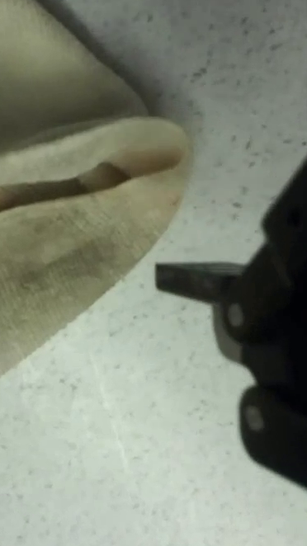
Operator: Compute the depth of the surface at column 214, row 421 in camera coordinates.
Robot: about 25.4 centimetres
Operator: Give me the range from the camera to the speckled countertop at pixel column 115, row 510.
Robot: about 25.9 centimetres
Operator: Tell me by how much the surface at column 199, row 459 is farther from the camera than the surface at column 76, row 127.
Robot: about 7.3 centimetres
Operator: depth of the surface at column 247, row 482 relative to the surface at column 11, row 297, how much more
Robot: about 5.3 centimetres
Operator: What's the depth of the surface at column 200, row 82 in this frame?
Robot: about 20.7 centimetres
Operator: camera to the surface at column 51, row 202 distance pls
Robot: about 20.7 centimetres
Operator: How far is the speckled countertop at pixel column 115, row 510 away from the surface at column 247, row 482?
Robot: about 5.7 centimetres
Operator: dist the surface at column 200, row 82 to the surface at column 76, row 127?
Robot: about 5.0 centimetres
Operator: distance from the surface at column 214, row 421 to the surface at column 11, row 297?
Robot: about 9.9 centimetres
